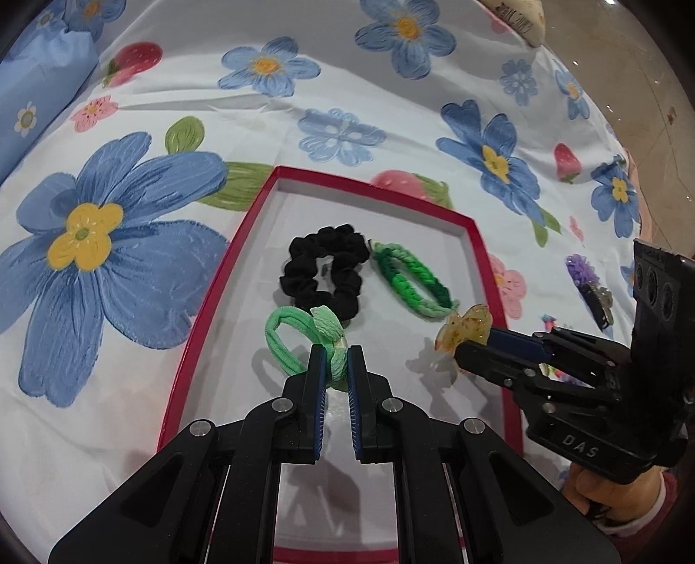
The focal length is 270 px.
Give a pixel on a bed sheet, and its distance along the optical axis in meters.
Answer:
(391, 116), 0.338 meters

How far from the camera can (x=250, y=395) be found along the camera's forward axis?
0.140 meters

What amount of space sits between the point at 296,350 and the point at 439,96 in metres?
0.457

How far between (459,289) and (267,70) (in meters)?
0.372

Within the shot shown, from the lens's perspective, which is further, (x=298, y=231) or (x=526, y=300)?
(x=526, y=300)

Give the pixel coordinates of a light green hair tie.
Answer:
(300,332)

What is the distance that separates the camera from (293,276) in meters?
0.177

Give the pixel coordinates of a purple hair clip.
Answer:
(590,288)

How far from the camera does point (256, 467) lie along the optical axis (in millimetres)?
53

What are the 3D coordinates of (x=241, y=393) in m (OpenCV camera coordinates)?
(-0.054, 0.062, 0.139)

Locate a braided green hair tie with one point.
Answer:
[411, 282]

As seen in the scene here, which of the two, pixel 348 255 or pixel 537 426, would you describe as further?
pixel 348 255

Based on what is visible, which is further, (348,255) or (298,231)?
(298,231)

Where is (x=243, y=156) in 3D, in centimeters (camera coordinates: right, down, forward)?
(-9.5, -13.4, 24.3)

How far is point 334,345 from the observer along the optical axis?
0.125 meters

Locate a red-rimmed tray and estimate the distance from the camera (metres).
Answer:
(486, 277), 0.218 metres

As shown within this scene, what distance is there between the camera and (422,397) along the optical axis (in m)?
0.164

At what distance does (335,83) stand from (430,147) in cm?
17.0

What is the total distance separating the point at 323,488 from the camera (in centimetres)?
11.9

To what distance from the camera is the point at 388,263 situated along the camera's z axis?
211mm

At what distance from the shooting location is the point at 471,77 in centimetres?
32.7

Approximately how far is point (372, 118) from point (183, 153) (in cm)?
25.3

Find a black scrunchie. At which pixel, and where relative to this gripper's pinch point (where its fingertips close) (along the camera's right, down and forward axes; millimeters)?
(323, 270), offset (-8, -45, 62)
